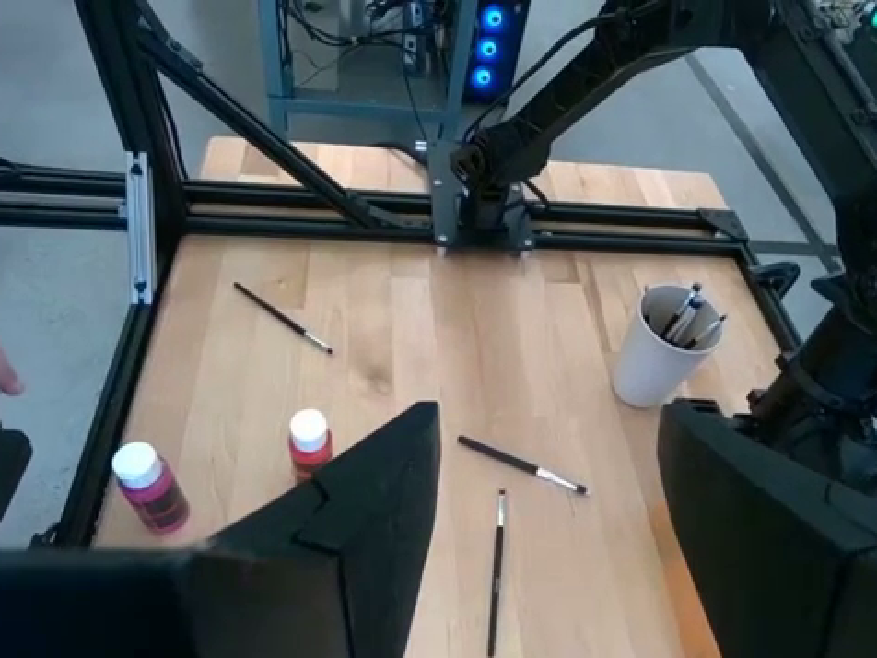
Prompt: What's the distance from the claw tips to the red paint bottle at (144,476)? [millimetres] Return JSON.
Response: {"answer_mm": 409}

